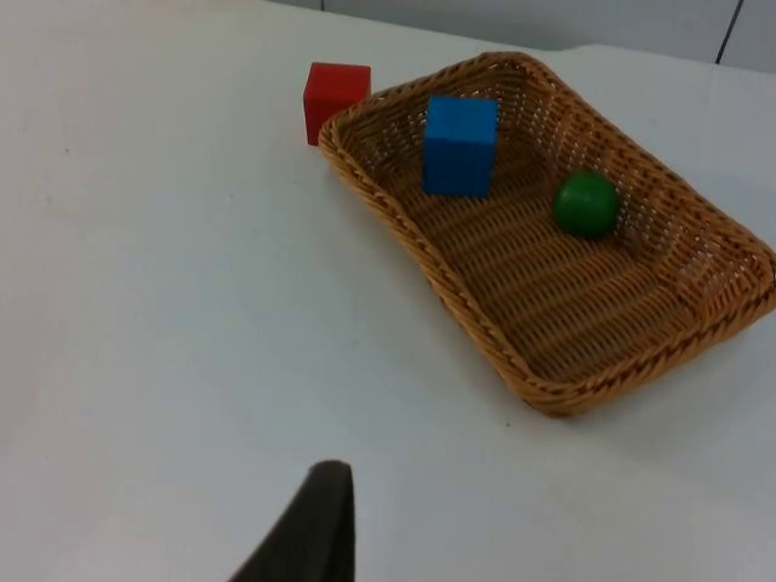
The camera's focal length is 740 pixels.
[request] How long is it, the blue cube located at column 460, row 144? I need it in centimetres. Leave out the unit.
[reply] 7.0
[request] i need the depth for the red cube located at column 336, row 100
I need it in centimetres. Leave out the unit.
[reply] 57.7
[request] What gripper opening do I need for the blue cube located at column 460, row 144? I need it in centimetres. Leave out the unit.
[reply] 5.0
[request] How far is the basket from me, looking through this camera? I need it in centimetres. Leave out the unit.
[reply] 45.4
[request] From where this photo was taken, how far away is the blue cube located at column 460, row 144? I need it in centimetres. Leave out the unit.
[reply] 51.3
